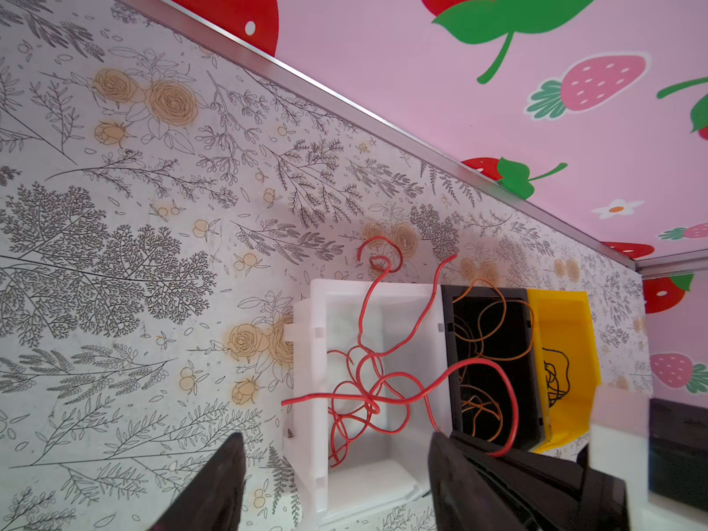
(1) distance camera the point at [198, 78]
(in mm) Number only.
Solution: 272
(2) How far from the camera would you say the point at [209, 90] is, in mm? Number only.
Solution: 274
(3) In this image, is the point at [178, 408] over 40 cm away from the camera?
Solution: No
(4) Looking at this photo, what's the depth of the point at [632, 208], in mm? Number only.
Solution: 518
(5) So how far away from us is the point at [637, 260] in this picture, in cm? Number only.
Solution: 69
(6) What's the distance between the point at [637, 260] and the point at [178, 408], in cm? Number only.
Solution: 90
